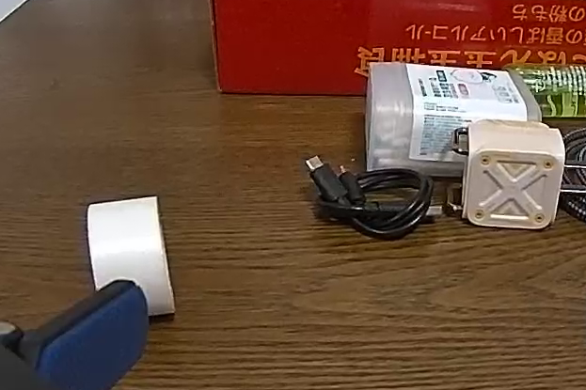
**Taking the top-left corner as the origin, which would have the maximum y pixel coordinate, the cream charger cube seen at (511,189) or the white tape roll?**
the white tape roll

**Project the centers of the cream charger cube seen at (511,189) and the white tape roll onto the image's horizontal axis. Which end of the resulting interval, right or left, comes from the white tape roll?**
left

**If the photo is rotated 180 degrees, on which side of the white tape roll does the cream charger cube seen at (511,189) appear, left or right?**
left

